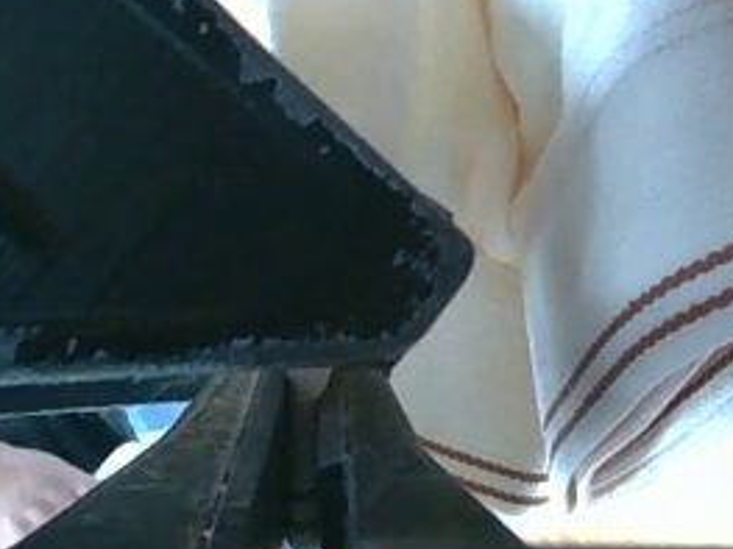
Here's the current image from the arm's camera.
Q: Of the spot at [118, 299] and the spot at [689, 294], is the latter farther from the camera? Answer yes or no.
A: yes
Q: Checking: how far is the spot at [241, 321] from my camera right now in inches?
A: The depth is 3.9 inches.
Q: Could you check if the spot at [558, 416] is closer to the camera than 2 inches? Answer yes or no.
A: no
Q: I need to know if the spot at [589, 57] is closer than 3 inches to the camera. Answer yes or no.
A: no
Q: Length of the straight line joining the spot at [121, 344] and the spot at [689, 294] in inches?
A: Straight line: 2.2 inches.
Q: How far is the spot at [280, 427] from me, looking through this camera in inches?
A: 4.5 inches.
